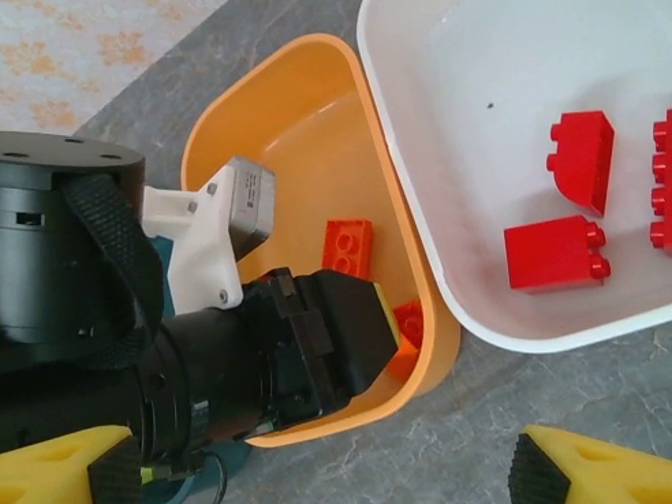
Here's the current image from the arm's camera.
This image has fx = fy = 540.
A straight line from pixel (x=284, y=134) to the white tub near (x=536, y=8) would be 20 cm long.
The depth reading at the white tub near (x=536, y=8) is 32 cm.
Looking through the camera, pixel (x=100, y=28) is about 51 cm away.
